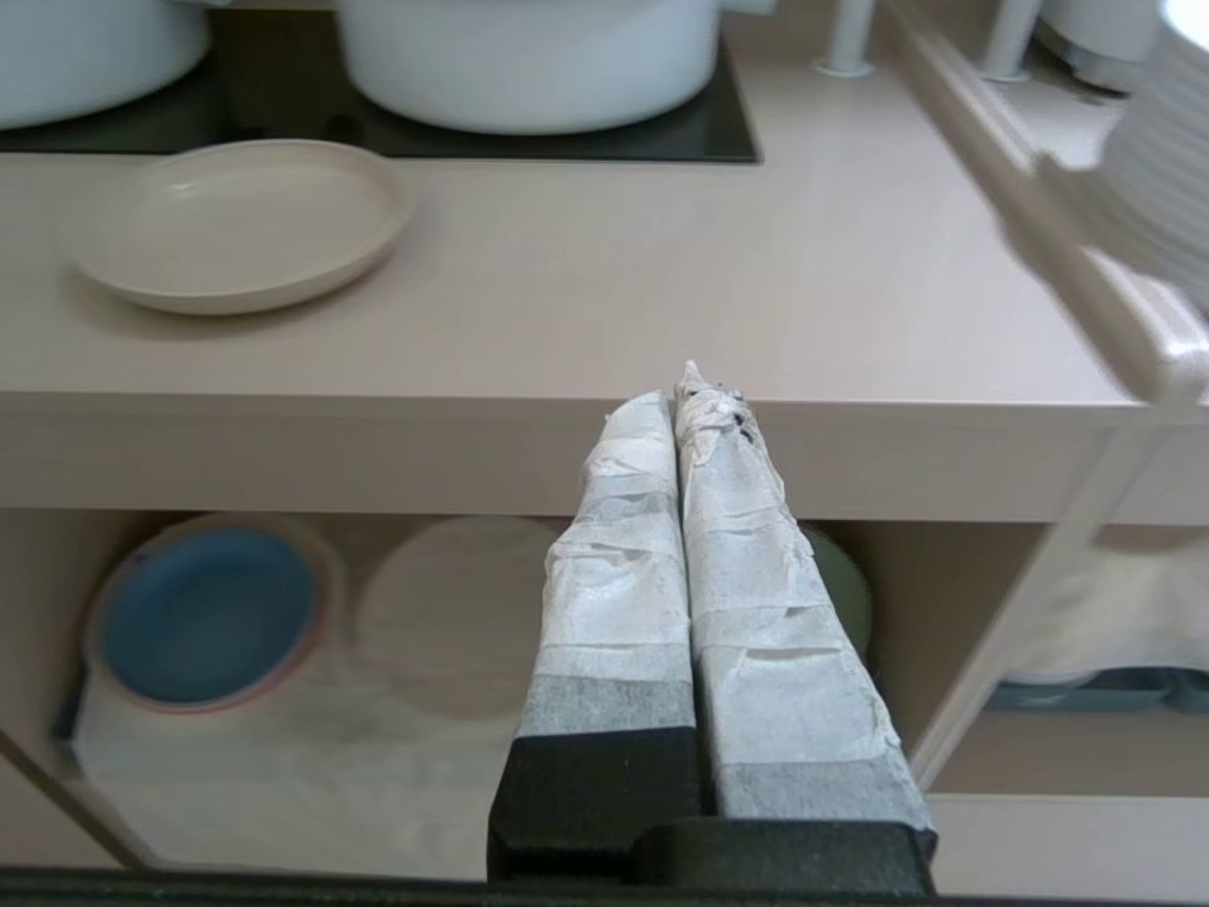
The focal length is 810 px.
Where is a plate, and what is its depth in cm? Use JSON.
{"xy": [240, 224], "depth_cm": 51.9}
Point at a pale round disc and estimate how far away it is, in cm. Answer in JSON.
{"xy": [459, 617], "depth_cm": 80.8}
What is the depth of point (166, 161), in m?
0.534
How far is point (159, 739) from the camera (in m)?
0.728
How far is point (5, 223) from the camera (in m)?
0.518
